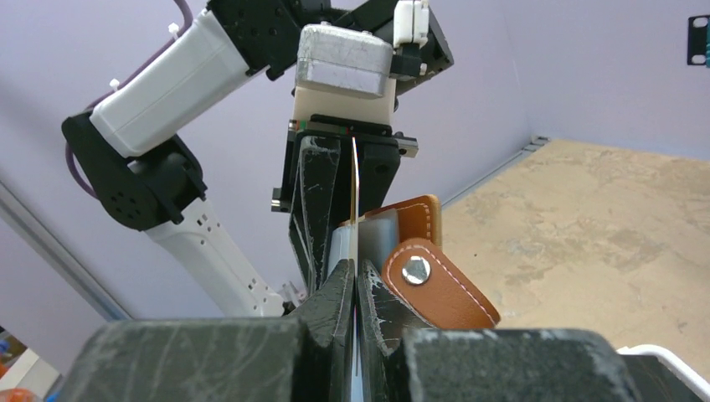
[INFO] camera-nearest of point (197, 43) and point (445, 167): point (197, 43)
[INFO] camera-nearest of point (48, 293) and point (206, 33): point (206, 33)
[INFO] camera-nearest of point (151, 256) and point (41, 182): point (41, 182)
